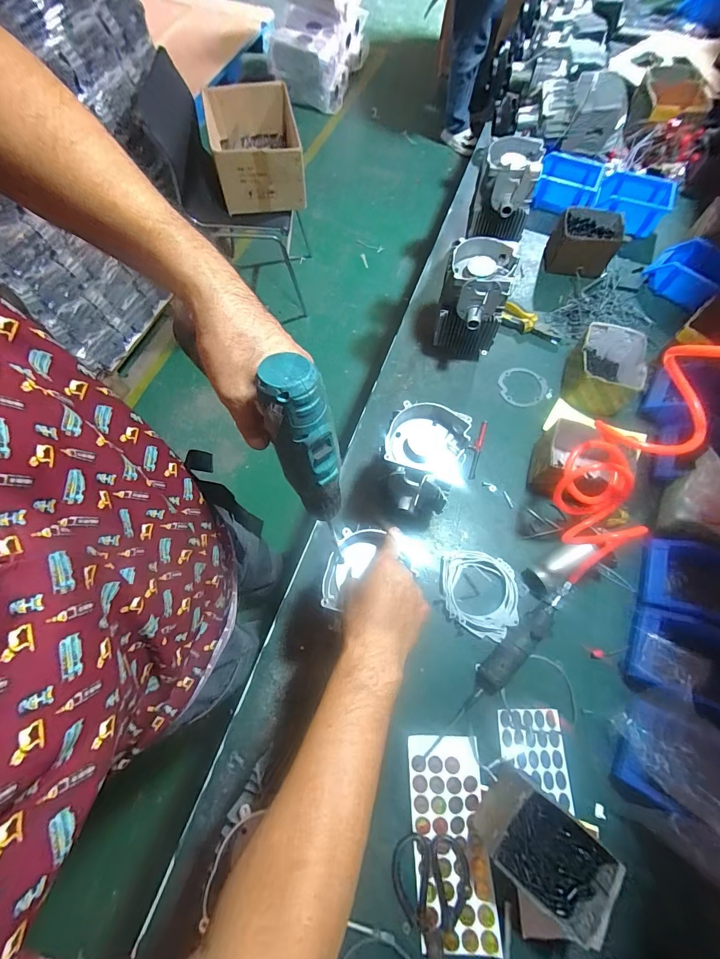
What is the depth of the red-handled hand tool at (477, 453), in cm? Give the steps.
Edge pixels: (484, 421), (469, 480)
Real size across the view ≈ 12.4 cm
Apparent size = √((484 − 469)² + (480 − 421)²) = 61 px
Focal length ≈ 370 px
Depth = focal length × real size / apparent size = 370 × 12.4 / 61 = 75.2 cm
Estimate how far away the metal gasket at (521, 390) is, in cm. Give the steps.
Edge pixels: (498, 387), (548, 387)
Real size across the view ≈ 11.0 cm
Apparent size = 548 − 498 = 50 px
Depth = focal length × real size / apparent size = 370 × 11.0 / 50 = 81.4 cm
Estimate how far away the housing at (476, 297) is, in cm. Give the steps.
Edge pixels: (489, 236), (458, 358)
Real size across the view ≈ 25.2 cm
Apparent size = √((489 − 458)² + (358 − 236)²) = 126 px
Depth = focal length × real size / apparent size = 370 × 25.2 / 126 = 74.0 cm
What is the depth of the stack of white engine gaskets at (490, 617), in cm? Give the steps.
Edge pixels: (478, 551), (479, 639)
Real size across the view ≈ 15.1 cm
Apparent size = √((479 − 478)² + (639 − 551)²) = 88 px
Depth = focal length × real size / apparent size = 370 × 15.1 / 88 = 63.5 cm
